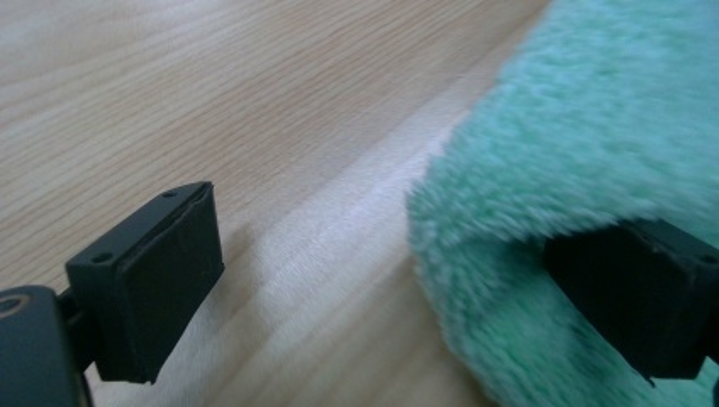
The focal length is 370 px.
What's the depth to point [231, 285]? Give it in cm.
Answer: About 10.3 centimetres.
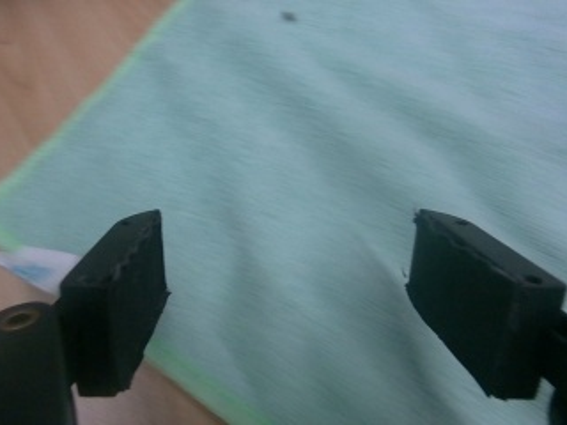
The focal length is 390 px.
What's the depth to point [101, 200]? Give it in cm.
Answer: About 14.3 centimetres.
